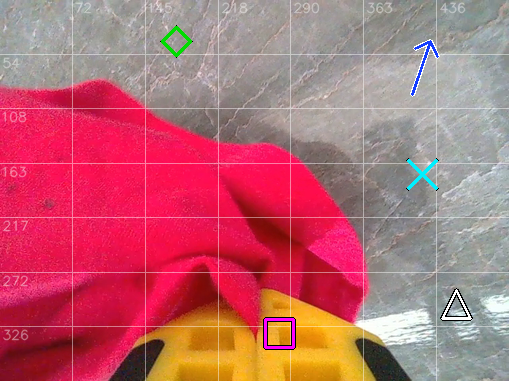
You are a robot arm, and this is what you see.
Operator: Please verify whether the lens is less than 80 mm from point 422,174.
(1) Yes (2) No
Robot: 2
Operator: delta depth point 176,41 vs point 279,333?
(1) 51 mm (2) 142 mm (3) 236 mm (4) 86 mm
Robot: 2
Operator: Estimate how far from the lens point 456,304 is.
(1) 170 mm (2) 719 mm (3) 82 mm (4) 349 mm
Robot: 1
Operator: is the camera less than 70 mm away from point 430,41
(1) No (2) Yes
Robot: 1
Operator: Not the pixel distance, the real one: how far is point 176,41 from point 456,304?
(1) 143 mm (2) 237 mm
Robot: 2
